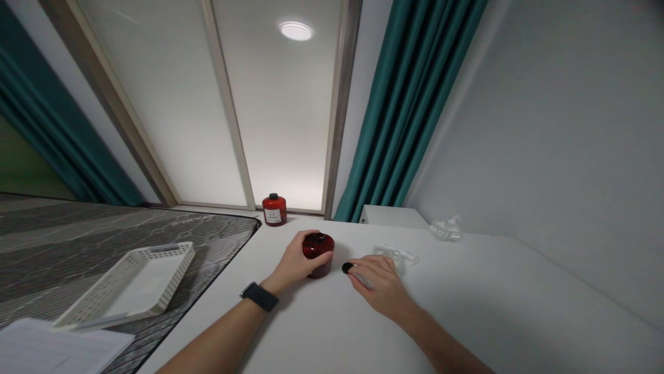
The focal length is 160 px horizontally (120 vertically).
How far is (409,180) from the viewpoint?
1.217 m

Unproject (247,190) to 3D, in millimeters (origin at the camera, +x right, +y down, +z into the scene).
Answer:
(-902, 18, 1754)

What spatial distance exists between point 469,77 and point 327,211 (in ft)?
5.230

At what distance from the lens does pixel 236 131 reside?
1.327 meters

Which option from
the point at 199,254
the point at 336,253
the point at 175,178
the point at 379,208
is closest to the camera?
the point at 336,253

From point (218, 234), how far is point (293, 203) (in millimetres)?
1001

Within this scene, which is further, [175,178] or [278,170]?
[175,178]

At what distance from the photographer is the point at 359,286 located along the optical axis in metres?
0.303

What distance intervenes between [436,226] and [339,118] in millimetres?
1016

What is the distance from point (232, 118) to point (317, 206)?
1.258 meters

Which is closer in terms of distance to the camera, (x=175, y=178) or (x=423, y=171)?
(x=423, y=171)

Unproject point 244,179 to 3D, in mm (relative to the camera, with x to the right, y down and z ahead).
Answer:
(-877, -139, 1639)

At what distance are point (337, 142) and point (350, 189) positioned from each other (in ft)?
1.606

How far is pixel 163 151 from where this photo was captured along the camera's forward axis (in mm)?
1502

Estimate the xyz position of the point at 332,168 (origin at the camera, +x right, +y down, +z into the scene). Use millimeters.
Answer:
(9, -232, 1347)

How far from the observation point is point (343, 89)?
987mm

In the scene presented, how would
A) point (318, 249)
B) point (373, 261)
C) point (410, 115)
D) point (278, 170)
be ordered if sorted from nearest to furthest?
point (373, 261), point (318, 249), point (410, 115), point (278, 170)

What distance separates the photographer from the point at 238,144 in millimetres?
1407

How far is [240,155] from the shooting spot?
1.477 m

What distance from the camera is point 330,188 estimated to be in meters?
1.465

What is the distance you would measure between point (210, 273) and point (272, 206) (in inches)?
15.54

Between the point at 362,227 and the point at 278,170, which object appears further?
the point at 278,170

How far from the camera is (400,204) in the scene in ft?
4.614
